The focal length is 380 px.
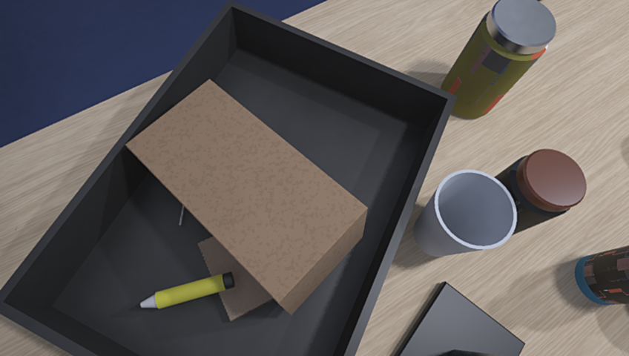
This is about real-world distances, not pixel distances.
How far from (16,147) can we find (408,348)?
507 mm

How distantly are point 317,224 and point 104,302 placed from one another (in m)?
0.252

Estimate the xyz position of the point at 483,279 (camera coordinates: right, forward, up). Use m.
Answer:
(0.194, 0.431, -0.116)

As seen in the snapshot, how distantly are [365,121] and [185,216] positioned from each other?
0.836ft

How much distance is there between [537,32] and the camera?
1.266 feet

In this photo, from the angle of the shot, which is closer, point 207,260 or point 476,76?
point 207,260

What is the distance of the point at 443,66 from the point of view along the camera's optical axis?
1.776 feet

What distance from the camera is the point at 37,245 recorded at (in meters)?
0.341

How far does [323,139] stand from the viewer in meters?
0.482

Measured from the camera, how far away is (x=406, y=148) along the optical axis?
48.4 centimetres

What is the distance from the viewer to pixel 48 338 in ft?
1.030

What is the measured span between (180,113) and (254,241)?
0.518 ft

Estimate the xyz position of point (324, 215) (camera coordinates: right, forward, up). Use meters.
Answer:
(0.009, 0.321, -0.032)

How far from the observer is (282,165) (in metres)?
0.344

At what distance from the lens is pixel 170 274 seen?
40.8 centimetres

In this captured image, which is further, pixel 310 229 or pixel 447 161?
pixel 447 161

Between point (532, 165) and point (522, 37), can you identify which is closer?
point (532, 165)
